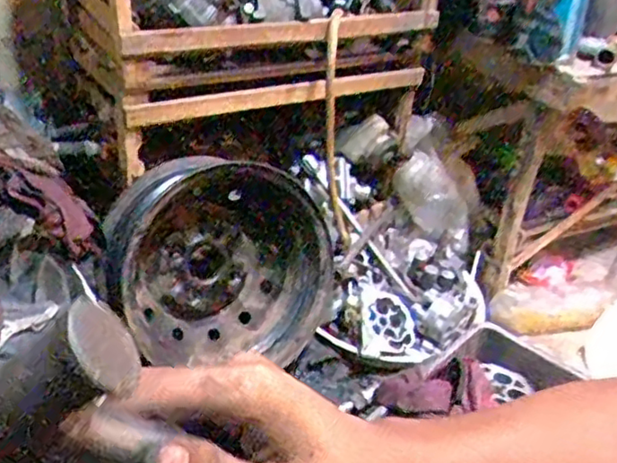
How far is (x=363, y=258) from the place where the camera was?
123.0cm

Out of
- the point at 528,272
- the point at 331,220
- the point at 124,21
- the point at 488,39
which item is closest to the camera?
the point at 124,21

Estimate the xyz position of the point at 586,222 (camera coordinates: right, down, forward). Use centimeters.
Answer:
(57.7, -2.0, 138.8)

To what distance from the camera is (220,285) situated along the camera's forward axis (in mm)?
1097

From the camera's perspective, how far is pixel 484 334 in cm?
104.4

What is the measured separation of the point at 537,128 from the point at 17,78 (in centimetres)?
93.1

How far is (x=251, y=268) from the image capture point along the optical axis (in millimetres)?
1098

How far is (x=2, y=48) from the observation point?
3.740ft

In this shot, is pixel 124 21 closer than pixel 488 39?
Yes

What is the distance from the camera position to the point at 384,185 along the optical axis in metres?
1.32

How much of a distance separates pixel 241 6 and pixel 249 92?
0.15 m

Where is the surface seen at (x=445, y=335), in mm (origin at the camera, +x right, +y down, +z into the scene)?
(240, 182, 1163)

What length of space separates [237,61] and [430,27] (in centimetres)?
36.8

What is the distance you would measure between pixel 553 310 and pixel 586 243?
0.17 meters

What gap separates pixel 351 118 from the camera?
4.334 feet

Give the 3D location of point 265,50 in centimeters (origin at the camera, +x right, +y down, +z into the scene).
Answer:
(-6.6, -28.1, 101.9)

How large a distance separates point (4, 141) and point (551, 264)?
1.07 meters

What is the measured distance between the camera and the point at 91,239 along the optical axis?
3.049ft

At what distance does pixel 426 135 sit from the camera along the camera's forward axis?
128.9 centimetres

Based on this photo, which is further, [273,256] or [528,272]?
[528,272]

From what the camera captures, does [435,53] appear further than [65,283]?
Yes

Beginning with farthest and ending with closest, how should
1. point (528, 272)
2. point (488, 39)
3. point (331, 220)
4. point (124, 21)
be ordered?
point (528, 272) > point (331, 220) > point (488, 39) > point (124, 21)

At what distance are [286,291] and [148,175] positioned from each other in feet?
0.99
